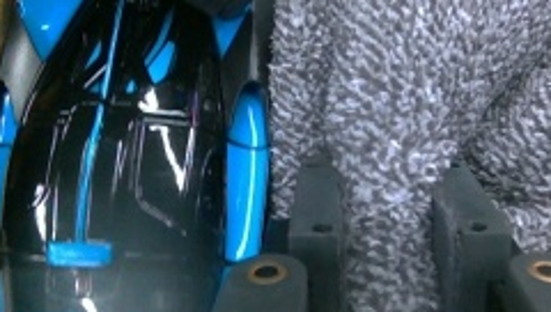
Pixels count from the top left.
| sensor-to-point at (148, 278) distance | 9 cm |
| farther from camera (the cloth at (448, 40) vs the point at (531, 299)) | the cloth at (448, 40) |
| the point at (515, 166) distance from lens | 8 cm |
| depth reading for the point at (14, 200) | 10 cm |
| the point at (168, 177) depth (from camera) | 10 cm |
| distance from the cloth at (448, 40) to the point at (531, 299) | 4 cm |
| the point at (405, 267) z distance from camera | 7 cm |
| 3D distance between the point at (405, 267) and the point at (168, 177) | 5 cm |
